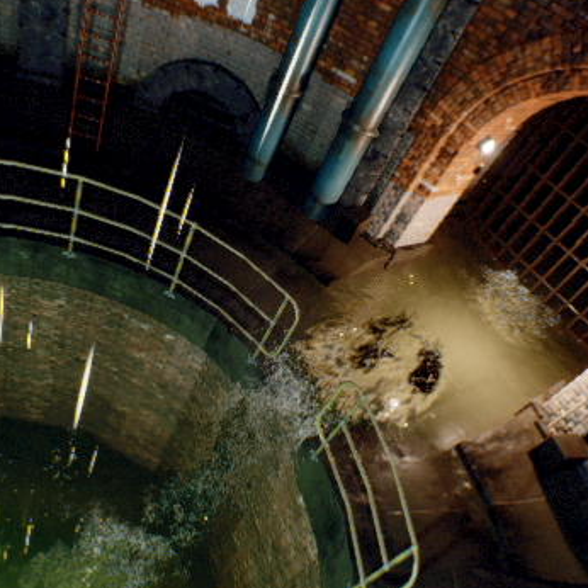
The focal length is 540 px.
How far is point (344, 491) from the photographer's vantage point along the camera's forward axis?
5911 mm

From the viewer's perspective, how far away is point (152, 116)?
910cm

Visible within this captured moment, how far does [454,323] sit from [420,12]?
16.3ft

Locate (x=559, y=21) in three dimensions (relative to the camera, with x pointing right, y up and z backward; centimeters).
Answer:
(319, 331, -666)

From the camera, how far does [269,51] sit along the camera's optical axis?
8.39 meters

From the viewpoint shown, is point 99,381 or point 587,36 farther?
point 99,381

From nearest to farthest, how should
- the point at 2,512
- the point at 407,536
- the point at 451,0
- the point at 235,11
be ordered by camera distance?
the point at 407,536 < the point at 451,0 < the point at 235,11 < the point at 2,512

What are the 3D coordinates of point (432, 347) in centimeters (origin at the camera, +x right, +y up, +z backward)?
(217, -83, -883)

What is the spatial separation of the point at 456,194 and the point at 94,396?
287 inches

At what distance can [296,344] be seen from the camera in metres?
7.54

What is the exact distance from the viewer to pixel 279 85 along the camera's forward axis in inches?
318

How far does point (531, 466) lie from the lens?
23.8 feet

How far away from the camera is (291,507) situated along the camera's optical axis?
7520 millimetres

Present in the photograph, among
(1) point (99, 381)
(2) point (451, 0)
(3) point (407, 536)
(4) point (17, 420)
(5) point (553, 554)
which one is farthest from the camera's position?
(4) point (17, 420)

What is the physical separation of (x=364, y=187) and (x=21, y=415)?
7.69 meters

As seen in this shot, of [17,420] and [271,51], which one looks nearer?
[271,51]

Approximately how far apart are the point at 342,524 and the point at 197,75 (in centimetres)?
688

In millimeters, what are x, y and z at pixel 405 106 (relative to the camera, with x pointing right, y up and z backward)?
(1598, 2748, -7927)

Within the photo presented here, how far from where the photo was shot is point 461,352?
902 cm

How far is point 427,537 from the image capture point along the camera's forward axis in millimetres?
6240

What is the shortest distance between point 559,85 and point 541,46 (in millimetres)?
544

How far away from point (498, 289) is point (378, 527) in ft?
22.1

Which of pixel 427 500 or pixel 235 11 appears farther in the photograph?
pixel 235 11
